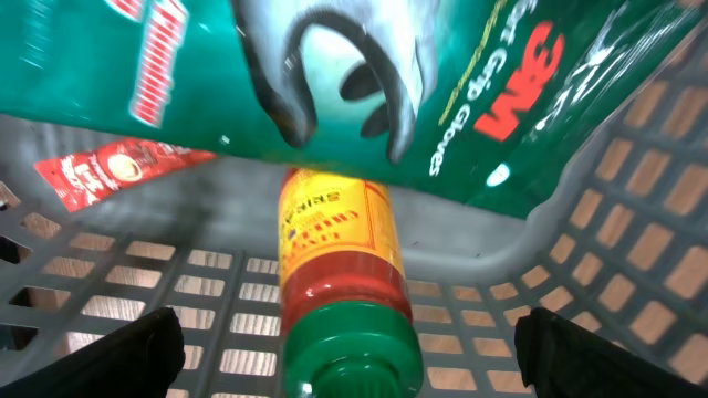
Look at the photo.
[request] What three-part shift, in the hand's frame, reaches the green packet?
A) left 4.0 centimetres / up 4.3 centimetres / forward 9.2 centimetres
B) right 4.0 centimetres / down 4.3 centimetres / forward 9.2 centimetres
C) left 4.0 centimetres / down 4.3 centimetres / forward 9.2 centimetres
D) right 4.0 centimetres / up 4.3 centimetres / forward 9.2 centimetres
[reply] D
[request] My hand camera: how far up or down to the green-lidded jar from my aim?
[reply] Down 0.4 centimetres
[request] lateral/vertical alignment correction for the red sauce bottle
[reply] Left 0.4 centimetres / up 0.4 centimetres
